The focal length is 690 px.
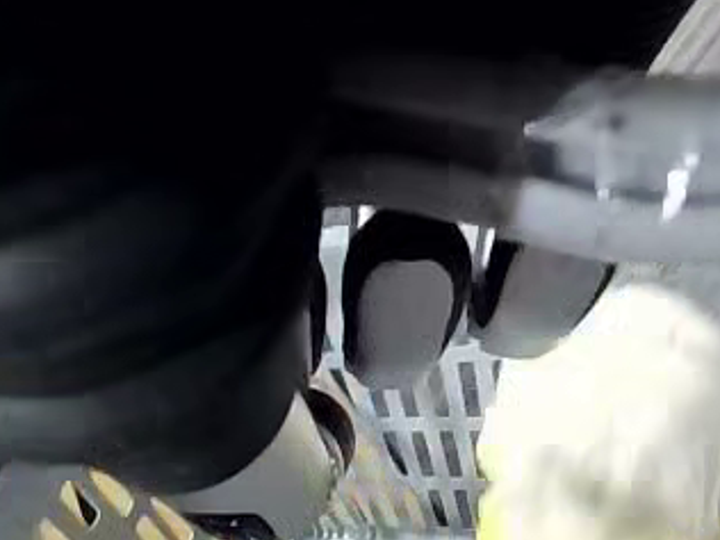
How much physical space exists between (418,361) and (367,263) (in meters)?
0.02

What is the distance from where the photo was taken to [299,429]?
3.52 inches

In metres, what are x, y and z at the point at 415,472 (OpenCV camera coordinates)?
(0.029, 0.105, 0.351)

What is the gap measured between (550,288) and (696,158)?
4.5cm

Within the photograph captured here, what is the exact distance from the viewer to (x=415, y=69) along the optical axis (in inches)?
2.57

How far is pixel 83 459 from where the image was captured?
7.0cm

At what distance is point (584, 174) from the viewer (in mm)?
65

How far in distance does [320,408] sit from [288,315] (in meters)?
0.04

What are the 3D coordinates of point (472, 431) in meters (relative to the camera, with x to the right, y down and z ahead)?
(0.054, 0.078, 0.332)

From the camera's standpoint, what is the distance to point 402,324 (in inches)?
4.29

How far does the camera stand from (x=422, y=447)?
1.121 ft

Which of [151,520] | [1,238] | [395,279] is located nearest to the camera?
[1,238]

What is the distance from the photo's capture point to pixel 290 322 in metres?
0.07

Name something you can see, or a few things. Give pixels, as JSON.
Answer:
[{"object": "yellow vegetable", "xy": [600, 472]}]

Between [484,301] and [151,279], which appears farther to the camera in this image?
[484,301]

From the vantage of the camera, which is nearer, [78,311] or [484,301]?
[78,311]

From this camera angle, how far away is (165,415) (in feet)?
0.22
